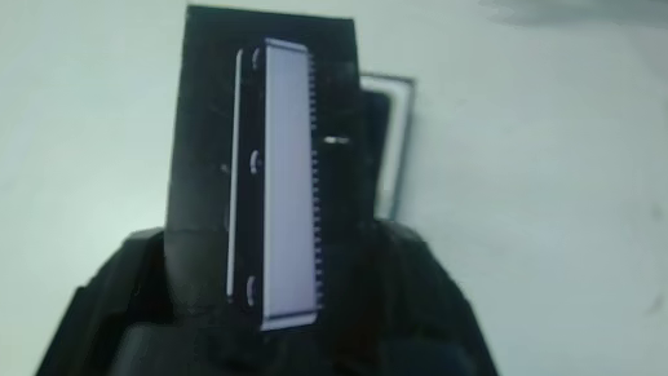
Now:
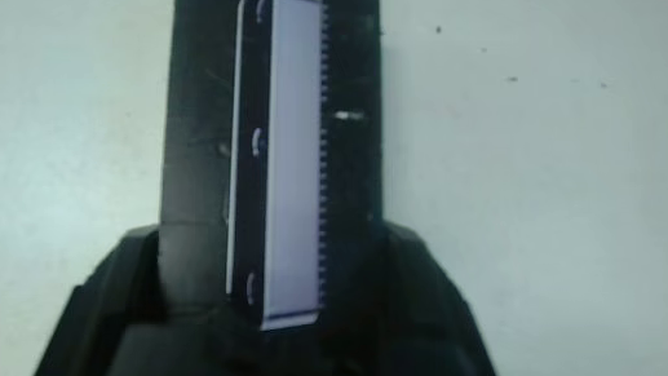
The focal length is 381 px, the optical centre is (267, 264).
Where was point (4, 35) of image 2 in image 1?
hidden
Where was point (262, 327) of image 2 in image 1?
moved
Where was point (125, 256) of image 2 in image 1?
on the gripper
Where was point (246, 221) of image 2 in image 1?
moved
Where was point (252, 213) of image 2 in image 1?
moved
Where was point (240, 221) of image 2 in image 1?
moved
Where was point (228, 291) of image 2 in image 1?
moved
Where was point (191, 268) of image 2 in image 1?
moved
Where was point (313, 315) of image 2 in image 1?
moved
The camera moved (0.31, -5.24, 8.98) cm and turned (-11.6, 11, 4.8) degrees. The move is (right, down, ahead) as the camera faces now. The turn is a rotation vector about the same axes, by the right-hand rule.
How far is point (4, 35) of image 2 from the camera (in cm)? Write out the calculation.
Match in image 1: hidden, so can't triangulate
Estimated depth ≈ 15.2 cm
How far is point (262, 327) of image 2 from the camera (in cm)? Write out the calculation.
Match in image 1: it moved, so can't triangulate
Estimated depth ≈ 8.9 cm
